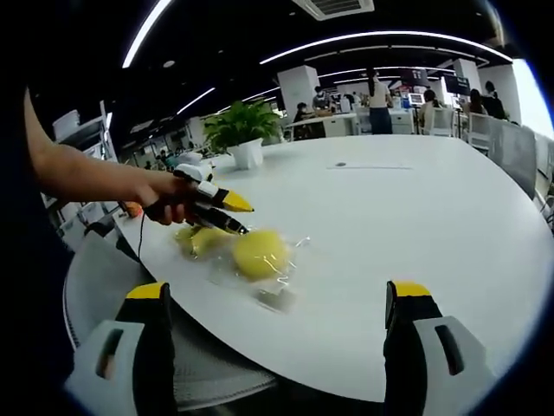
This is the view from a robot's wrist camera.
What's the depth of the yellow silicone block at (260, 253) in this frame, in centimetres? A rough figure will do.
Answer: 25 cm.
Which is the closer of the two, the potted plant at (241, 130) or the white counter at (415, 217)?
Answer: The white counter.
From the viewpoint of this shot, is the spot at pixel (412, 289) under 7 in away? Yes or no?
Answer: Yes.
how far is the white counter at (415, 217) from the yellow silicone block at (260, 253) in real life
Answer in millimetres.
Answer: 289 mm.
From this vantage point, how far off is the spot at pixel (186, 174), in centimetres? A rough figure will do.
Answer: 29 cm.
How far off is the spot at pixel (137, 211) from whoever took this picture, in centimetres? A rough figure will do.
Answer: 75 cm.
